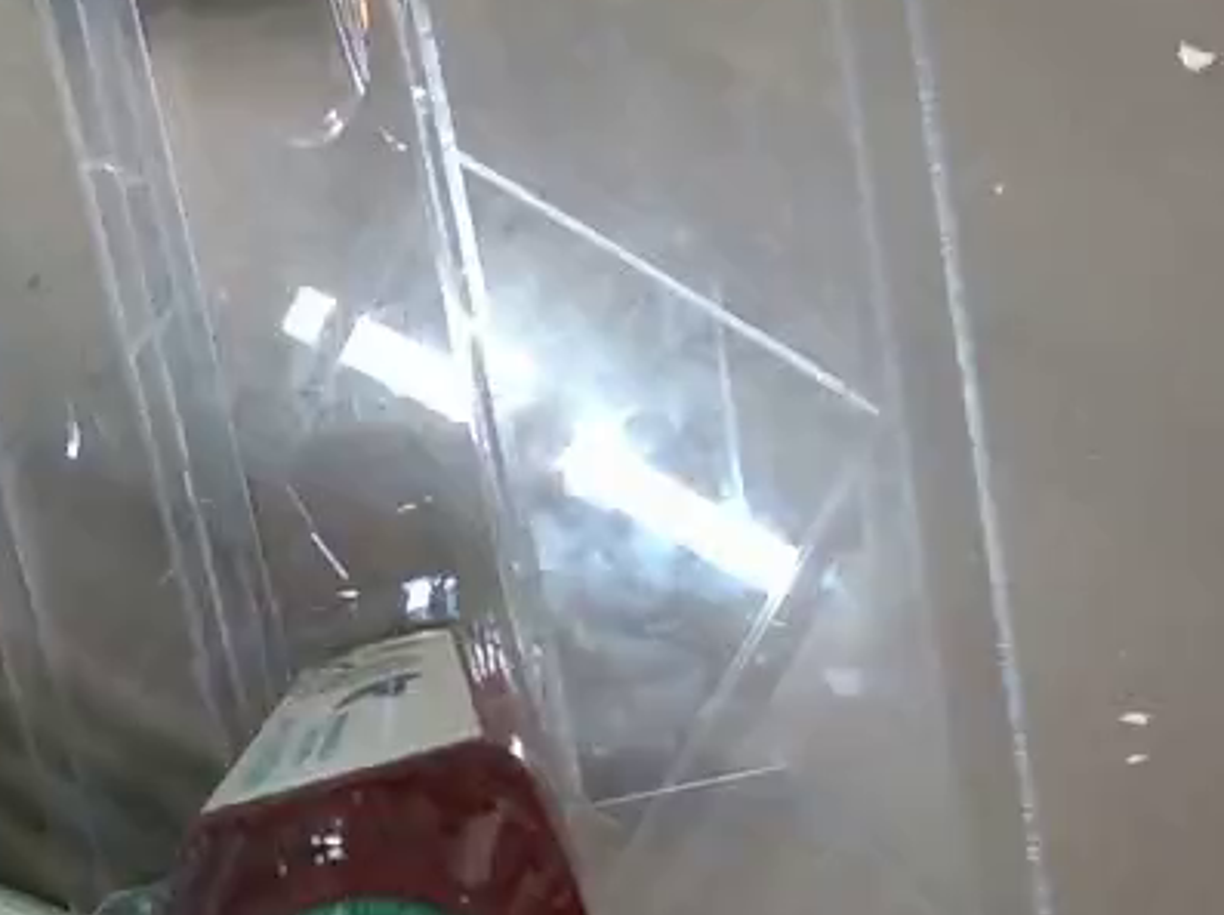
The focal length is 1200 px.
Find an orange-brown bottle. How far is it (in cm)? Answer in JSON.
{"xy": [374, 888], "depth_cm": 14.9}
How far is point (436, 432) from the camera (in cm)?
35.9
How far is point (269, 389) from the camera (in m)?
0.357
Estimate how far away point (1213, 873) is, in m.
0.381
